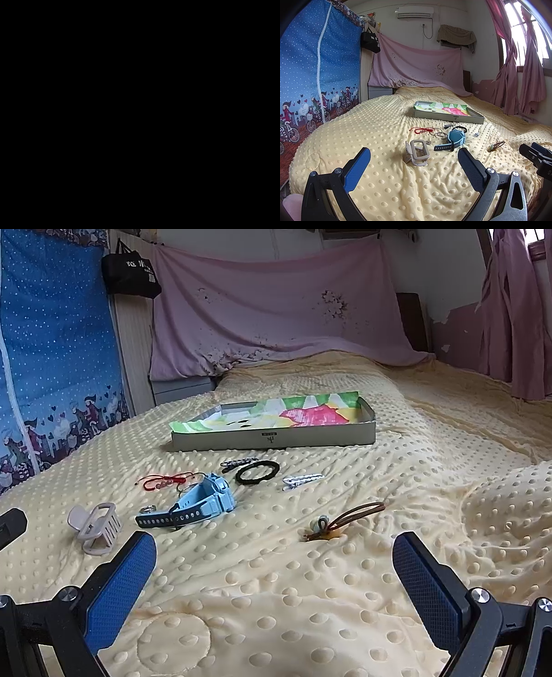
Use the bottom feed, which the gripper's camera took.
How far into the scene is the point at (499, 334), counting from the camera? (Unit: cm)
The point at (499, 334) sits about 76.2cm away.

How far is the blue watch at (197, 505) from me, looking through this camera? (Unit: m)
0.276m.

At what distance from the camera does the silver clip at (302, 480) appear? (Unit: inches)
Its depth is about 12.6in.

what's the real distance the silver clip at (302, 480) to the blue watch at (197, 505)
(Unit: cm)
Looks like 12.1cm.

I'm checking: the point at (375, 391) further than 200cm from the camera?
no

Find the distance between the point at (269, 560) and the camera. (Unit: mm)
The camera is 210mm from the point at (269, 560).

